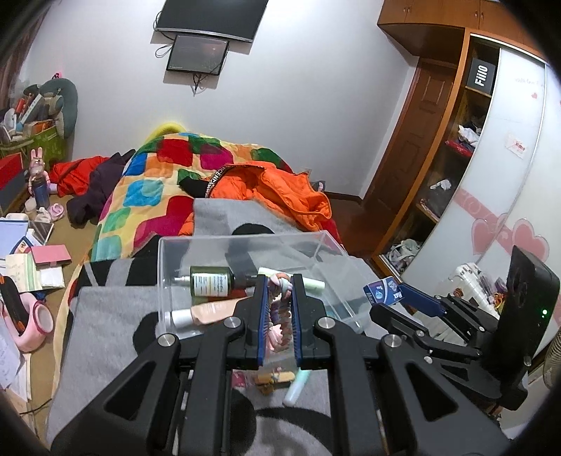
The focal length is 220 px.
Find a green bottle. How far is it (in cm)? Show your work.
Location: (205, 281)
Endpoints: (215, 266), (215, 297)
Apparent size = 297 - 266 = 31 px
Physical size ≈ 3.8 cm
Depth = focal length * physical size / apparent size = 220 * 3.8 / 31 = 27.0 cm
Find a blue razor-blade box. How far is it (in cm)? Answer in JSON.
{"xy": [382, 292], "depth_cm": 17.5}
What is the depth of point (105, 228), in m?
0.45
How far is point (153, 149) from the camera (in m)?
0.69
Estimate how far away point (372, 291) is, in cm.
17.0
